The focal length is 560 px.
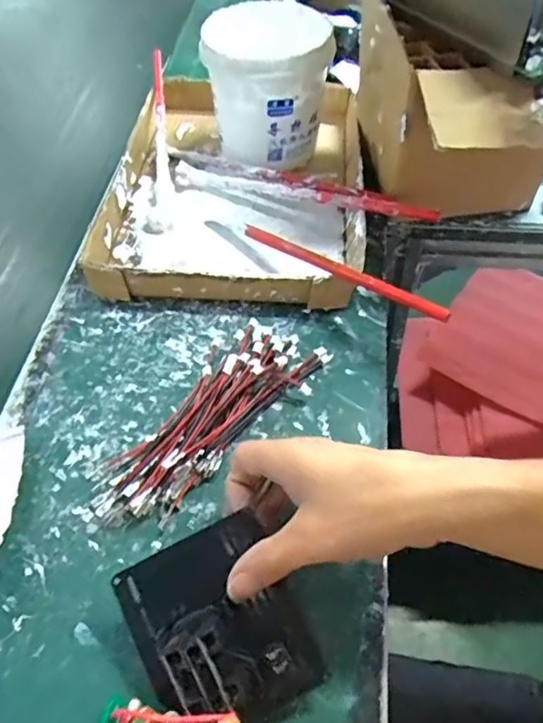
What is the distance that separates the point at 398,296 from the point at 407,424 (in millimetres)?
591

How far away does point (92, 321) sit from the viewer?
1.554 ft

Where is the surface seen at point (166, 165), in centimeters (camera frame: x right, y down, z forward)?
(-10.8, -20.0, 57.1)

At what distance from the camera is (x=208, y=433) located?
39.8cm

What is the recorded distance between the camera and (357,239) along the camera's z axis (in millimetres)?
485

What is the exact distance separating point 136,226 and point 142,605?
358 mm

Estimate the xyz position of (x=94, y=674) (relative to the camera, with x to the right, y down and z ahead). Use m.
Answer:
(-0.101, 0.178, 0.318)

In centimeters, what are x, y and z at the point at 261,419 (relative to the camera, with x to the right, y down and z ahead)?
(-0.7, 4.3, 41.0)

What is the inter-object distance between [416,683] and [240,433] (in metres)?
0.287

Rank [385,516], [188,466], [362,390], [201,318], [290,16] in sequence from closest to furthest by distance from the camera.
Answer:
[385,516], [188,466], [362,390], [201,318], [290,16]

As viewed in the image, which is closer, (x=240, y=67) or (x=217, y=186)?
(x=240, y=67)

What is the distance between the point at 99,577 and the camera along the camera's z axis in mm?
348

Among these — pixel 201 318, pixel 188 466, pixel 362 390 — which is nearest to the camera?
pixel 188 466

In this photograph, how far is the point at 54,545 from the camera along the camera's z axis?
0.361 meters

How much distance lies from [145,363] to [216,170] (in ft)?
0.793

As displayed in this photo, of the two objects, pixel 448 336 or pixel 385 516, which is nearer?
pixel 385 516

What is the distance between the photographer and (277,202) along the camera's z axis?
54.9 centimetres

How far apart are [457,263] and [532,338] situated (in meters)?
0.517

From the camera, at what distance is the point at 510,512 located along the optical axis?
0.265 metres

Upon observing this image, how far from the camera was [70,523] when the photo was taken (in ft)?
1.209

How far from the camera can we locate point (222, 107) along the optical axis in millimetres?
565

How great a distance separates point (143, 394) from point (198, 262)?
0.462 feet

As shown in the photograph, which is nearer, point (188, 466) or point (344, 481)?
point (344, 481)
